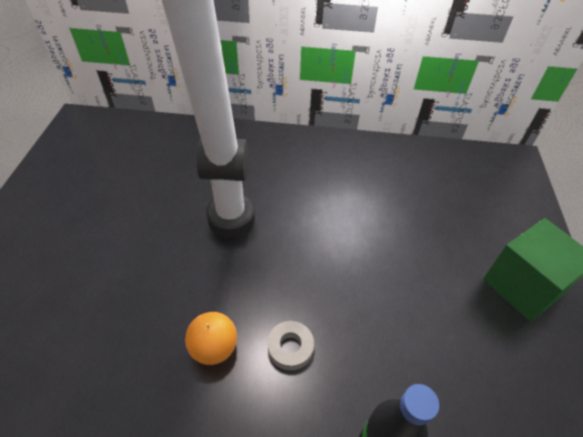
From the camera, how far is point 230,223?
0.747m

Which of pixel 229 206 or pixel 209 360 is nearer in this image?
pixel 209 360

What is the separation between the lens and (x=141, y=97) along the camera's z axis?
1019 mm

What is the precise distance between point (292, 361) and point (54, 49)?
847 millimetres

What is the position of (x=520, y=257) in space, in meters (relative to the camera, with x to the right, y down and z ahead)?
(0.340, 0.057, 0.638)

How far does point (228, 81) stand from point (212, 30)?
0.526m

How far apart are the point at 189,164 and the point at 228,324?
406 mm

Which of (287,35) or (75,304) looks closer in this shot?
(75,304)

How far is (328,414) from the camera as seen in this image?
1.916 ft

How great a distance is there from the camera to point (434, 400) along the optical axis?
375 mm

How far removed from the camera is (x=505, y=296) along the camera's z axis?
0.700 meters

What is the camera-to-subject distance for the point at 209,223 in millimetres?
760

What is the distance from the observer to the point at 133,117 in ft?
3.220

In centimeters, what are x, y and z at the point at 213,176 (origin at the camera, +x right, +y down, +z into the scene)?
(-12.0, -6.5, 66.2)

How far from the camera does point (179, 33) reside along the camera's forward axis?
0.437 meters

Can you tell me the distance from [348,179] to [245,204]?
0.226m

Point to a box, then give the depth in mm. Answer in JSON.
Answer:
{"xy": [536, 269], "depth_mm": 623}

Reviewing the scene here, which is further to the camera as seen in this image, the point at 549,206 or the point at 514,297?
the point at 549,206
